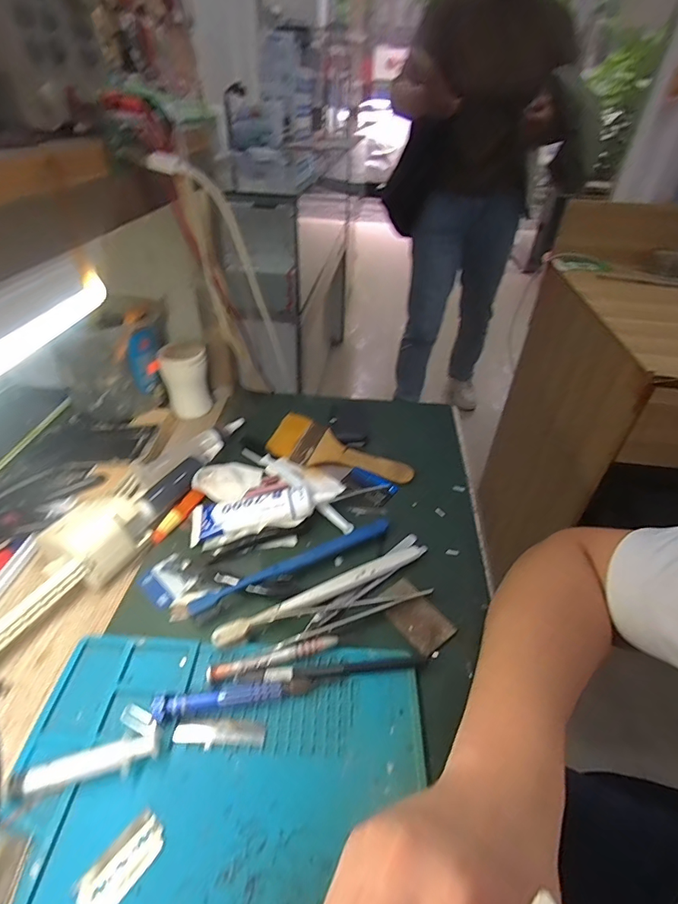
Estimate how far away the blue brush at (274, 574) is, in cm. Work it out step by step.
Opposite edges: (186, 611), (389, 524)
Real size across the view ≈ 19.3 cm
Apparent size = √((389 − 186)² + (611 − 524)²) = 221 px
Focal length ≈ 440 px
Distance = focal length × real size ÷ apparent size = 440 × 19.3 ÷ 221 = 38.4 cm
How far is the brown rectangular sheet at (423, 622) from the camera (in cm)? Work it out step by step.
Opposite edges: (388, 587), (442, 647)
Real size across the view ≈ 6.4 cm
Apparent size = √((442 − 388)² + (647 − 587)²) = 81 px
Distance = focal length × real size ÷ apparent size = 440 × 6.4 ÷ 81 = 34.8 cm
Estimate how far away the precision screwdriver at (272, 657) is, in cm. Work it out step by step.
Opposite edges: (206, 676), (338, 641)
Real size across the view ≈ 9.8 cm
Apparent size = √((338 − 206)² + (676 − 641)²) = 137 px
Distance = focal length × real size ÷ apparent size = 440 × 9.8 ÷ 137 = 31.5 cm
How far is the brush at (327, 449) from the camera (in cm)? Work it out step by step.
Opposite edges: (273, 431), (414, 476)
Real size across the view ≈ 16.6 cm
Apparent size = √((414 − 273)² + (476 − 431)²) = 148 px
Distance = focal length × real size ÷ apparent size = 440 × 16.6 ÷ 148 = 49.4 cm
